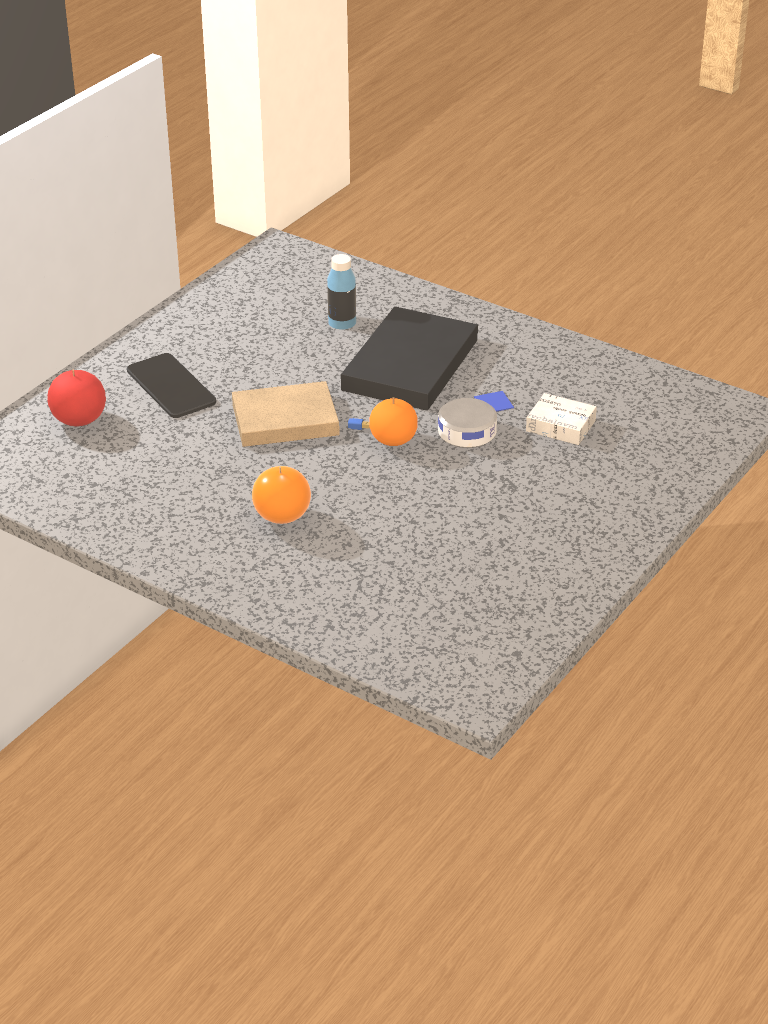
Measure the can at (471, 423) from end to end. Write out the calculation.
Actual size ≈ 8.3 cm
Opposite edges: (438, 423), (496, 423)
Apparent size = 496 - 438 = 58 px
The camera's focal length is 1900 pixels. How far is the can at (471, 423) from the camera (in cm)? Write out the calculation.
Depth = focal length * actual size / apparent size = 1900 * 8.3 / 58 = 271.9 cm
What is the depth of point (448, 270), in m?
4.884
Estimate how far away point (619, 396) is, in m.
2.842
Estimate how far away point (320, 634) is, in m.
2.421
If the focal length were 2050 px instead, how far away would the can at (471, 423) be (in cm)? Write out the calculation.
Depth = focal length * actual size / apparent size = 2050 * 8.3 / 58 = 293.4 cm
